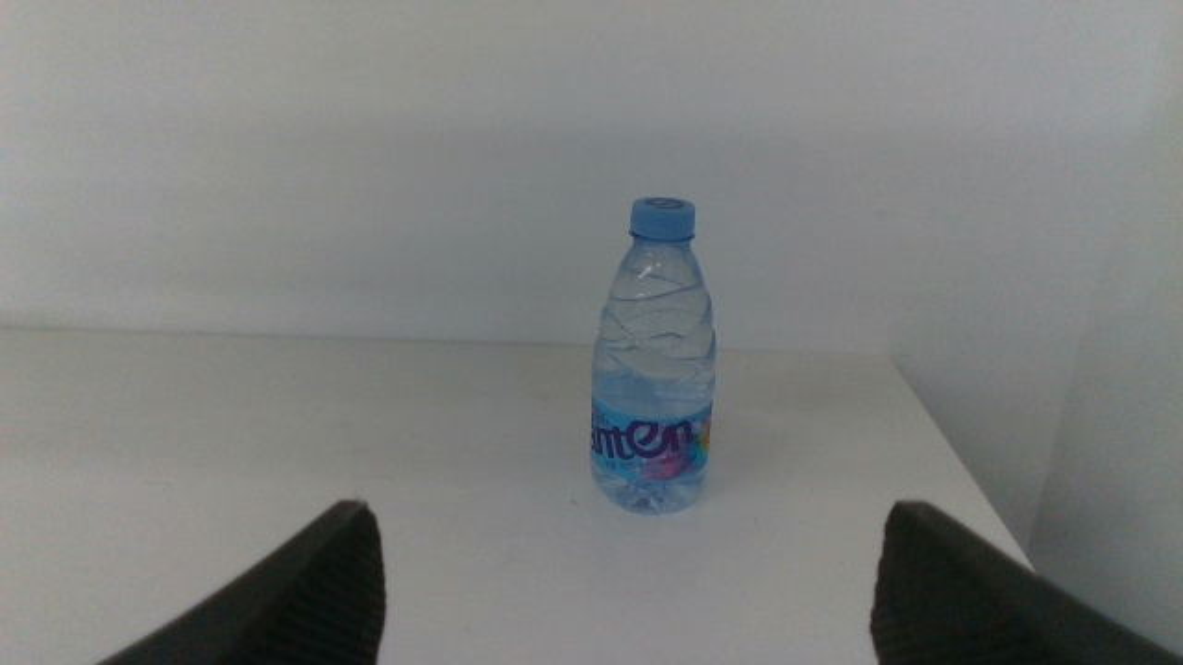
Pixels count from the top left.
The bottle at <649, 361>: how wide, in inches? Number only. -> 2.5
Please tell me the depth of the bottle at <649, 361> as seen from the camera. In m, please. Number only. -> 0.432
